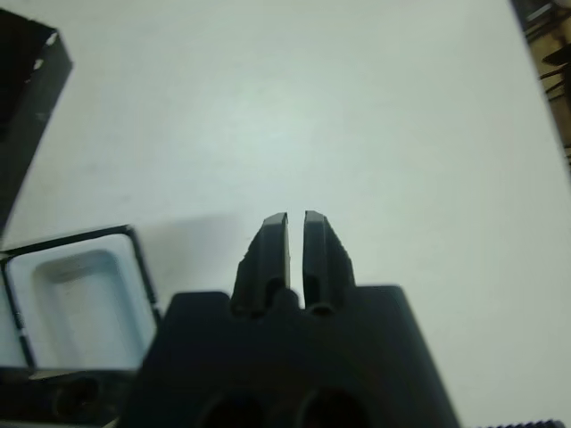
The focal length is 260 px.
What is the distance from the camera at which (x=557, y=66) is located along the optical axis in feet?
6.15

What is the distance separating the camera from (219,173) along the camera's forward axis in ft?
0.54

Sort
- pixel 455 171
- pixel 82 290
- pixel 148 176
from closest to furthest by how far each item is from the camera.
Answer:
pixel 82 290, pixel 148 176, pixel 455 171

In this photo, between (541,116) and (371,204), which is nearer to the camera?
(371,204)

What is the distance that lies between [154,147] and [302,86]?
0.383 ft

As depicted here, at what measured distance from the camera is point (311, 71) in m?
0.21

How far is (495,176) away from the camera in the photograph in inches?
11.47

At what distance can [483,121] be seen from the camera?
0.30 meters

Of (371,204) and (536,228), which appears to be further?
(536,228)

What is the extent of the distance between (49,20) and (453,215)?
32.3cm

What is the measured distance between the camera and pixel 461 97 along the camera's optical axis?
0.944 feet

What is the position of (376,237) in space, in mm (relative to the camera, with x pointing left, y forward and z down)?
(-64, 208, 7)

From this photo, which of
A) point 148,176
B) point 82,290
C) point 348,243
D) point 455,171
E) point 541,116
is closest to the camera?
point 82,290

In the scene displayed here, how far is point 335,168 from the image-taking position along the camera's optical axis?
7.92 inches

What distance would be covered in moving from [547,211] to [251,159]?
0.38 metres

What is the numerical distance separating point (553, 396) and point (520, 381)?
0.07 metres

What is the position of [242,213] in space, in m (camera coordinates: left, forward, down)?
(0.033, 0.166, -0.010)

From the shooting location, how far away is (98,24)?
14.6 cm

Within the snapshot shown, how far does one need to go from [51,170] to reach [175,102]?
74mm

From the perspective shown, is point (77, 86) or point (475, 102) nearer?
point (77, 86)

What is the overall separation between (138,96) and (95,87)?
0.068 ft

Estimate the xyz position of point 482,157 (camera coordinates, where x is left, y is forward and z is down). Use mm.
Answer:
(-204, 286, -78)

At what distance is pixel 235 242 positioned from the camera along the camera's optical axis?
16.1 centimetres
